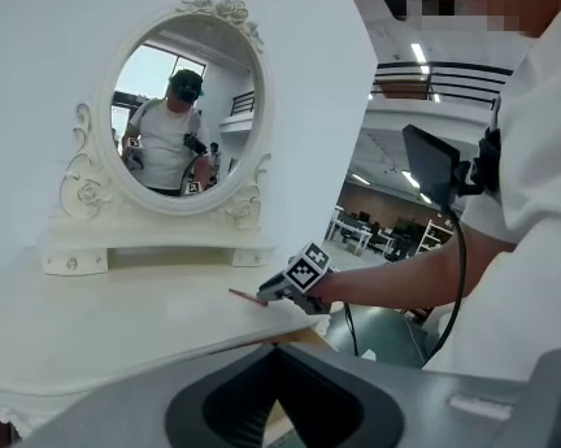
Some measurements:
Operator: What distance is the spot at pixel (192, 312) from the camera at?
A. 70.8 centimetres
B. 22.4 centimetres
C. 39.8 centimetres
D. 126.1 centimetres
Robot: C
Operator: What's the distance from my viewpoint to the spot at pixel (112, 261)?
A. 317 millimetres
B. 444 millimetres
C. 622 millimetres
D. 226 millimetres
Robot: B
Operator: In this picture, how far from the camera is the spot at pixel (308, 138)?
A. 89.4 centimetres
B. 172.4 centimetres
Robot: A
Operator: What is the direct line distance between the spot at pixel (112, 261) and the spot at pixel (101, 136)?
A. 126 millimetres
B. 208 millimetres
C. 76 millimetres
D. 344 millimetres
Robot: D
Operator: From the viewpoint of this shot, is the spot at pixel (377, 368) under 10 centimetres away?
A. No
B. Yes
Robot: B
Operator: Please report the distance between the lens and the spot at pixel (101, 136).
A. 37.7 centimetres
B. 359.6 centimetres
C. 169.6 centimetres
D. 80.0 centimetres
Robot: A
